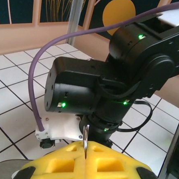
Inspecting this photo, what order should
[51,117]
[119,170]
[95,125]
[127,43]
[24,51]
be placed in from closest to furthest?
[119,170] → [127,43] → [95,125] → [51,117] → [24,51]

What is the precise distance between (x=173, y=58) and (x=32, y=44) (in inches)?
30.15

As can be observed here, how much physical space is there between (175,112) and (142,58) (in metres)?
0.593

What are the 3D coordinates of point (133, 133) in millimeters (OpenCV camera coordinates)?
(136, 136, 503)

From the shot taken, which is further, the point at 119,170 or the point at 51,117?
the point at 51,117

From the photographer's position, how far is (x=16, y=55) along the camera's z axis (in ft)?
2.249

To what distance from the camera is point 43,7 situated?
75.2cm

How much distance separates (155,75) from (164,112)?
530 millimetres

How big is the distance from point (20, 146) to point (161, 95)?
2.213ft

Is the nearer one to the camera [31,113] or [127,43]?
[127,43]

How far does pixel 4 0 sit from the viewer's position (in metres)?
0.601

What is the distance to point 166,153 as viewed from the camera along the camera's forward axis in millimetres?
476

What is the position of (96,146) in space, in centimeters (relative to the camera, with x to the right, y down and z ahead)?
(0.4, 2.9, 8.3)

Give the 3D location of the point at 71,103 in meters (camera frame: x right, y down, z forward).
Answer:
(-0.021, 0.016, 0.187)

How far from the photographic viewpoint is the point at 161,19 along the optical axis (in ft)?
0.628

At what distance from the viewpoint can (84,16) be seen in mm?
910

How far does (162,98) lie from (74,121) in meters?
0.647

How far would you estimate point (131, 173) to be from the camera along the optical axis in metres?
0.061

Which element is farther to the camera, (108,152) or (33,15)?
(33,15)

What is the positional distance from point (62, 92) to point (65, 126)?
3.95 inches

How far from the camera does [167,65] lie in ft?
0.548

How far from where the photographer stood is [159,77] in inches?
7.00

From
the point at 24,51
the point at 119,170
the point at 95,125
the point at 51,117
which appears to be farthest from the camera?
the point at 24,51
